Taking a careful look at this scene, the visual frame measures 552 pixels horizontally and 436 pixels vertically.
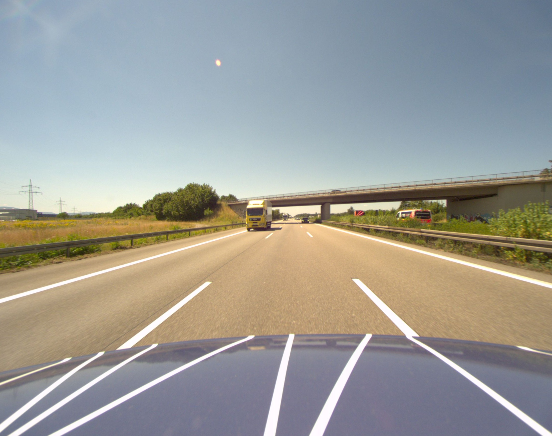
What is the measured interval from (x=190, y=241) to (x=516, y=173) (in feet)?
131

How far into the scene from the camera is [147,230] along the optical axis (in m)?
28.6

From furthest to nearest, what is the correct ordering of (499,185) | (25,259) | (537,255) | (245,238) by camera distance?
(499,185) > (245,238) > (25,259) > (537,255)

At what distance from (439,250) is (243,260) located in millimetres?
8281

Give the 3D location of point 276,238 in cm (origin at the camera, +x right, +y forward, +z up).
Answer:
(8, 1790, -161)

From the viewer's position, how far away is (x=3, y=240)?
15351mm

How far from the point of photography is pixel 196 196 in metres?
71.6

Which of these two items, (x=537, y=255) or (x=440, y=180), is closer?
(x=537, y=255)

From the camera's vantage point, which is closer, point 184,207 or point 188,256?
point 188,256

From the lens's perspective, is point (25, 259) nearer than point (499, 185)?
Yes

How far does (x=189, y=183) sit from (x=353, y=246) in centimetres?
7280

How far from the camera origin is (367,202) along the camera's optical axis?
4985 centimetres

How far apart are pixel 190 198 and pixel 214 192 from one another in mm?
8521

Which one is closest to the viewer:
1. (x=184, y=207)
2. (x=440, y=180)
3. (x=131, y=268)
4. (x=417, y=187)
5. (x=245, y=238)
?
(x=131, y=268)

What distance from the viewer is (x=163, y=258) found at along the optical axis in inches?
412

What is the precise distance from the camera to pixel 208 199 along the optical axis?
69.1 metres

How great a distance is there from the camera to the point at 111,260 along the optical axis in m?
10.6

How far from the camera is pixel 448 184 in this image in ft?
108

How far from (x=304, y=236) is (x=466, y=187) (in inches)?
1115

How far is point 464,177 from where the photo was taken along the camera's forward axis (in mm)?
31359

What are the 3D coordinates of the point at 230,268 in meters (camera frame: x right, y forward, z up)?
(-1.54, 7.83, -1.69)

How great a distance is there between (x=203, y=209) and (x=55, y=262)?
60633 mm

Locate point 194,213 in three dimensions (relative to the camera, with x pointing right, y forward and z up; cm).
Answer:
(-2289, 6640, 116)
